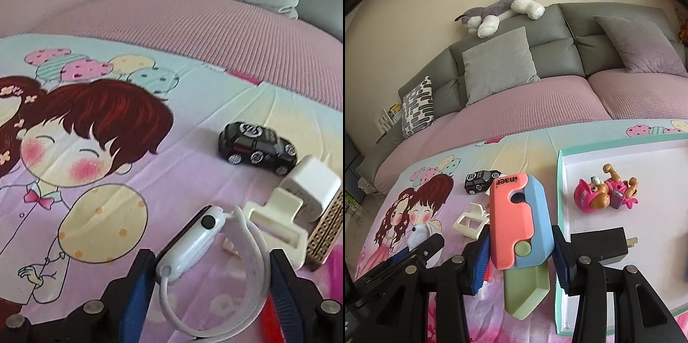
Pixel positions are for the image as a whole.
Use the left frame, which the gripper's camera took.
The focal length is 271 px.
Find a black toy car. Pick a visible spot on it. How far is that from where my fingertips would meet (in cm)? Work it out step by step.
Where the fingertips would meet: pixel (208, 257), depth ≈ 13.1 cm
Black toy car: pixel (256, 148), depth ≈ 22.2 cm
Forward = object depth - fingertip depth = 22.2 - 13.1 = 9.1 cm
Right of the fingertips ≈ 4.0 cm
Down from the fingertips ≈ -6.7 cm
Total distance = √(forward² + right² + down²) = √(9.1² + 4.0² + (-6.7)²) = 12.0 cm
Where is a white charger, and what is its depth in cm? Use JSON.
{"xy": [314, 188], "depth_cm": 20.2}
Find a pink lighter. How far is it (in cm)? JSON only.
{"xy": [338, 263], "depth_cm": 18.4}
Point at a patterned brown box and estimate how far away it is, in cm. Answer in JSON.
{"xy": [333, 232], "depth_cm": 19.3}
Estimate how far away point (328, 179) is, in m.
0.212
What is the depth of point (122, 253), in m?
0.166
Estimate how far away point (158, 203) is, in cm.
19.4
